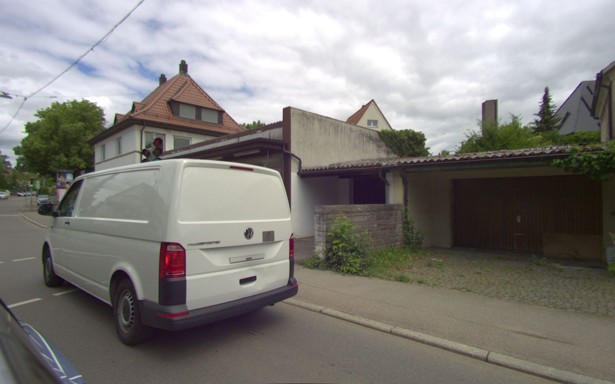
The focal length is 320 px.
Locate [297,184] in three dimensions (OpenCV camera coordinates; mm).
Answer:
(-54, -61, 2954)

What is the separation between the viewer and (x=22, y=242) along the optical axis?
43.8 ft

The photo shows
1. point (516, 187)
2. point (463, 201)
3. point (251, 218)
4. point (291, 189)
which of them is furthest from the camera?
point (463, 201)

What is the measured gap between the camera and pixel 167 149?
76.9ft

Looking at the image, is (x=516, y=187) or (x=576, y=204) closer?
(x=576, y=204)

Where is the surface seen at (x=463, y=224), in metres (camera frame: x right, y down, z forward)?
(4.96, 1.01, 9.83)

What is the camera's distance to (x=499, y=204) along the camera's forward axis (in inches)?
361

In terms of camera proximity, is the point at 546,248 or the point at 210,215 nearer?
the point at 210,215

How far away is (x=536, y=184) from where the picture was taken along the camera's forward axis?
8.65m

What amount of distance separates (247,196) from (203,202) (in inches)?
14.2

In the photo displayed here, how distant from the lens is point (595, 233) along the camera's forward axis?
7.83 meters

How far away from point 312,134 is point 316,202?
8.84 m

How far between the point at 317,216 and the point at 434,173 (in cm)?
601

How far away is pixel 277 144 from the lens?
11794mm

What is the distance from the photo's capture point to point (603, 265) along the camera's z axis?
25.2 feet

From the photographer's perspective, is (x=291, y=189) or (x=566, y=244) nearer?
(x=291, y=189)

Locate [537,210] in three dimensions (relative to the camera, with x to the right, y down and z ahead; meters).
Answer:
(6.29, 0.52, 8.58)

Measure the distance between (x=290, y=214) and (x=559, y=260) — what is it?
877 centimetres

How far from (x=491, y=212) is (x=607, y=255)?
2606 mm

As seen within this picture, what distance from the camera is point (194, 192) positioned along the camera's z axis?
2.72 metres

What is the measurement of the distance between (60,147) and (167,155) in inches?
790

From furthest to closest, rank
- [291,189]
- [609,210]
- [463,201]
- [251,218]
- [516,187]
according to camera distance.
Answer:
[463,201] → [516,187] → [609,210] → [291,189] → [251,218]

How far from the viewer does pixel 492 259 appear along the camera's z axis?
900 centimetres
